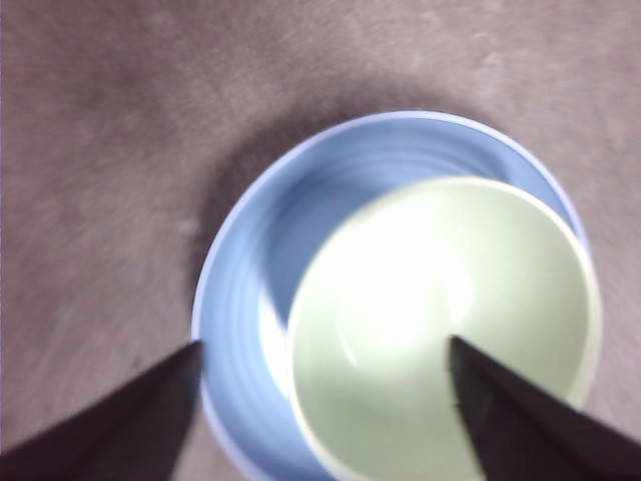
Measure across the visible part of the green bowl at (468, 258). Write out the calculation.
True size ≈ 13.3 cm
Edges: (288, 329), (600, 329)
Apparent size = 600 − 288 = 312 px
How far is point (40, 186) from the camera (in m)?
0.196
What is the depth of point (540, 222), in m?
0.188
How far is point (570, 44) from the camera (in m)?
0.240
